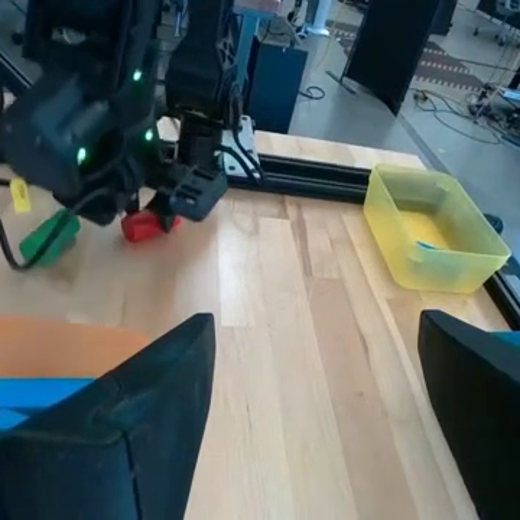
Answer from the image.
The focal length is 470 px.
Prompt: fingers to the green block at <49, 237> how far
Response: 15.7 inches

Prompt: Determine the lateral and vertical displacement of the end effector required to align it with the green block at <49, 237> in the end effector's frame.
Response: 8.5 inches to the left and 3.3 inches down

